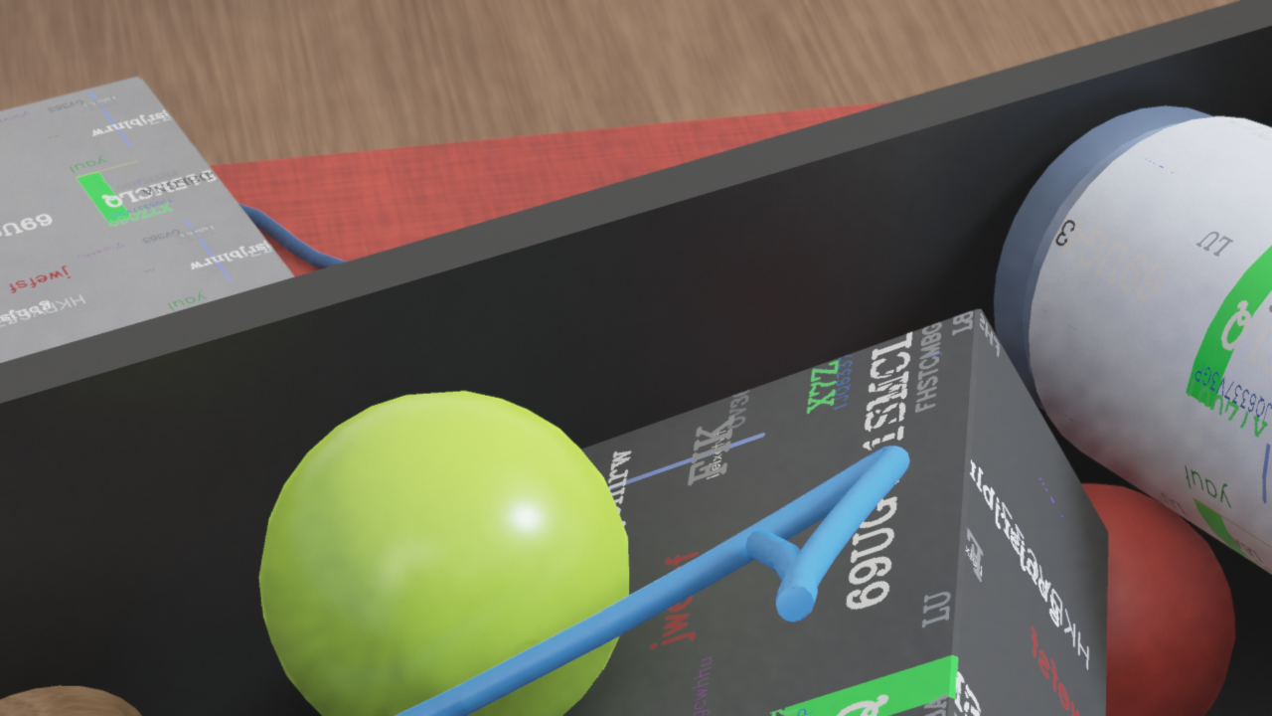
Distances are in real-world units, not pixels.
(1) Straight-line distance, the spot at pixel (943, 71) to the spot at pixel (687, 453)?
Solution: About 79.1 inches.
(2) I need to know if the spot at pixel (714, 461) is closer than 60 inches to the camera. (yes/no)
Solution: yes
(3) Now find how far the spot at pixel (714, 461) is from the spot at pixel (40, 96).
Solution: approx 78.8 inches
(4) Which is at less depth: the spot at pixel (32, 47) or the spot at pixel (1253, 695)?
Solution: the spot at pixel (1253, 695)
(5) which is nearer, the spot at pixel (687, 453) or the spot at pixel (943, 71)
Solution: Pretty sure it's the spot at pixel (687, 453).
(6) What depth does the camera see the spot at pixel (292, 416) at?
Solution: The spot at pixel (292, 416) sits about 27.5 inches away.
